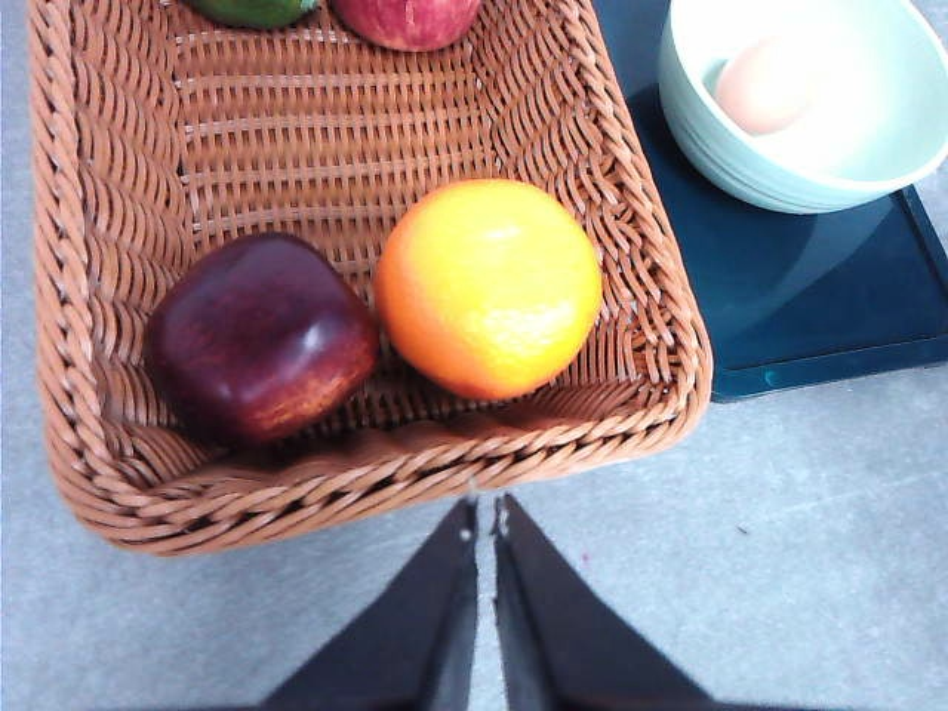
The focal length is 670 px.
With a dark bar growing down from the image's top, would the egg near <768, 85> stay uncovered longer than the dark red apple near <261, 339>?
no
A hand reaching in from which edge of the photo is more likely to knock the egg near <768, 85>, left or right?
right
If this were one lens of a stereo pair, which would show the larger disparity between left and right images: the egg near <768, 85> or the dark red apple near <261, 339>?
the dark red apple
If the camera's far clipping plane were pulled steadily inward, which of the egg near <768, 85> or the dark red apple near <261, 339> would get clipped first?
the egg
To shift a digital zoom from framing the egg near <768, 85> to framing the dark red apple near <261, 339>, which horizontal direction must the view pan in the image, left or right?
left
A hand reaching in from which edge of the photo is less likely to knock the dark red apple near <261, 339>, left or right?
right
